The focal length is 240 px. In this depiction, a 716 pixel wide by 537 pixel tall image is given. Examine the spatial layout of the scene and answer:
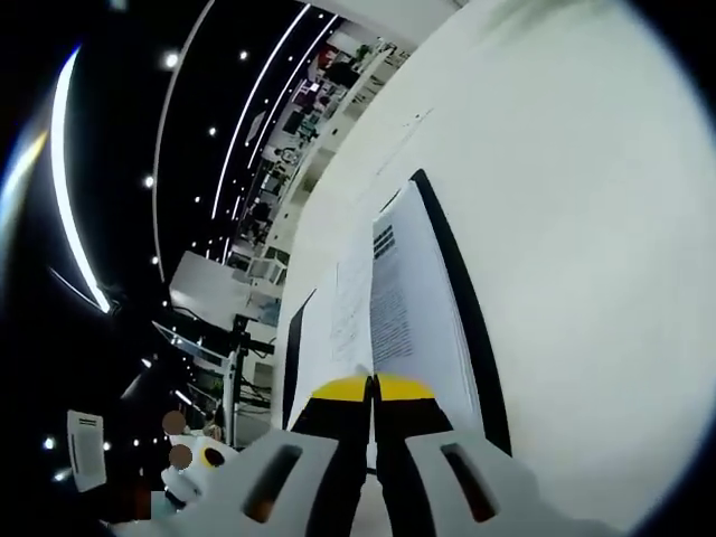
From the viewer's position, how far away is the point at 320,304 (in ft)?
1.344

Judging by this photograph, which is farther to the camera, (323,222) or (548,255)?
(323,222)

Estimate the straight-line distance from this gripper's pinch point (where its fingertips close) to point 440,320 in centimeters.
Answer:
6.9

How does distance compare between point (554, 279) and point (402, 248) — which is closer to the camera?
point (554, 279)

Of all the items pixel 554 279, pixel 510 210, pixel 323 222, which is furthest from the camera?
pixel 323 222

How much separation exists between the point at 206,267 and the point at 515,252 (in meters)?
5.304

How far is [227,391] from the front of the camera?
48.3 cm

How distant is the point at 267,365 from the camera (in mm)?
1823

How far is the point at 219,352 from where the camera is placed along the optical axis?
516 mm

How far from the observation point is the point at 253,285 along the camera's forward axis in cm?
343.1

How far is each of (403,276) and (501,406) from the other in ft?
0.477

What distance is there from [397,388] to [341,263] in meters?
0.294

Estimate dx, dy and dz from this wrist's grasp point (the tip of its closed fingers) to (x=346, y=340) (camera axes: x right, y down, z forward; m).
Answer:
(-0.030, 0.019, 0.155)

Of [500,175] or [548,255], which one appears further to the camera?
[500,175]

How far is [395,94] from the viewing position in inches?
20.69

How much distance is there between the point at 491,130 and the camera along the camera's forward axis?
18.2 centimetres

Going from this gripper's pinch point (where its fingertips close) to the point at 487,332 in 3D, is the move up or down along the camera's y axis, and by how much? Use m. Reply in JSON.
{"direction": "up", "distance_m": 0.024}

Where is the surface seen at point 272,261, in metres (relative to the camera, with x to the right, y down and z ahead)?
(-1.320, -0.186, 3.106)

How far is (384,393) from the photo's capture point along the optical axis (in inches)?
3.54

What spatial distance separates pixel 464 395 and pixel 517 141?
0.677 ft

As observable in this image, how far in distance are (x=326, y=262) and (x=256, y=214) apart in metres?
4.718

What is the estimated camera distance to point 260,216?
4455mm

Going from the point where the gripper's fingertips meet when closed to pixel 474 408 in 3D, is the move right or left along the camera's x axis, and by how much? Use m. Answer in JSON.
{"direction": "right", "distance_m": 0.061}

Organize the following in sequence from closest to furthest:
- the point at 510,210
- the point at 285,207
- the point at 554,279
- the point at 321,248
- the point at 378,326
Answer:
the point at 554,279 < the point at 510,210 < the point at 378,326 < the point at 321,248 < the point at 285,207

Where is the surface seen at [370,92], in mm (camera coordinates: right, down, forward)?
(68, -3373, 3420)

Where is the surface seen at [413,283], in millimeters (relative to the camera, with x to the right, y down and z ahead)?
(41, 8, 206)

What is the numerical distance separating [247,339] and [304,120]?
17.938ft
